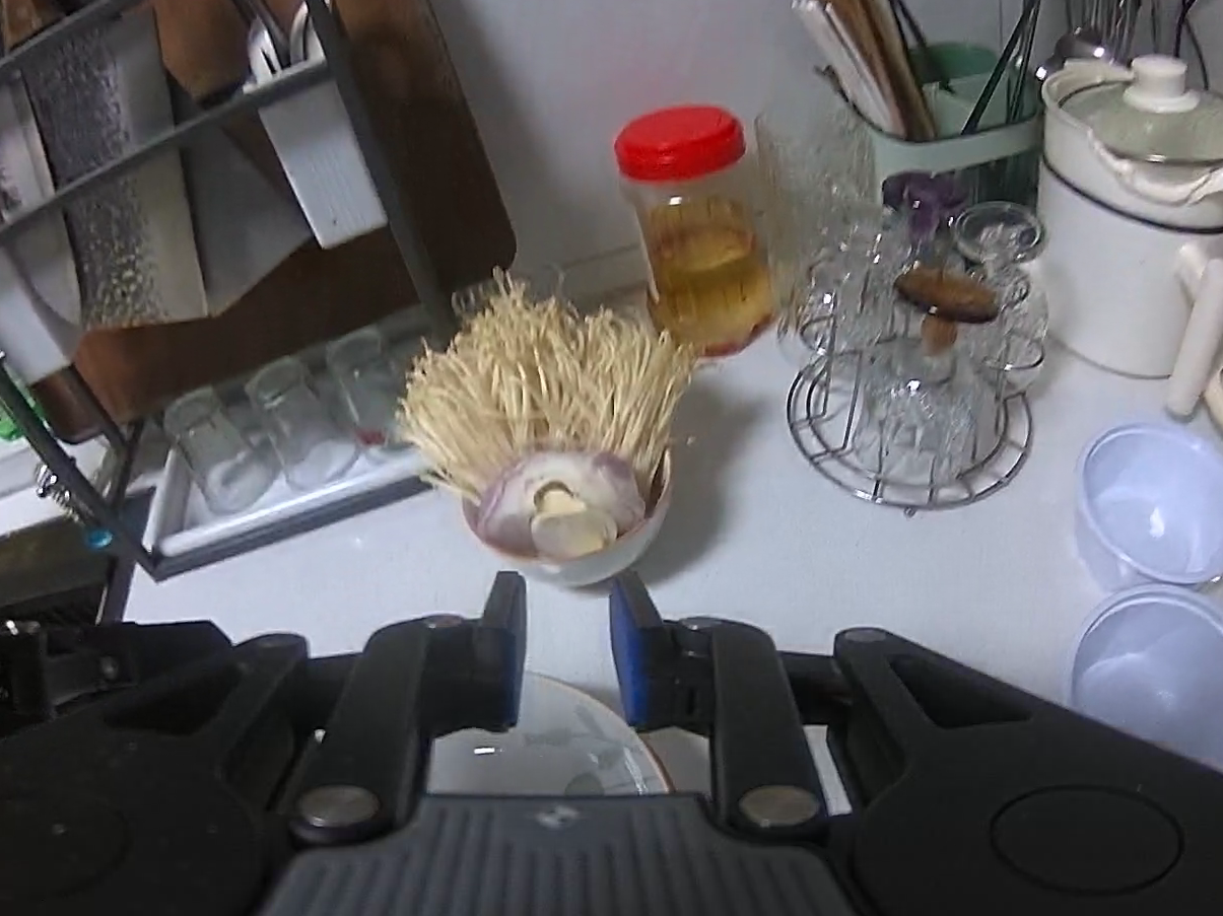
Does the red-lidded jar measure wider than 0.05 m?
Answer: yes
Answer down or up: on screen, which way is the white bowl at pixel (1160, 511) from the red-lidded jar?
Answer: down
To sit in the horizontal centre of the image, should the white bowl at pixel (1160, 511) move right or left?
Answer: left
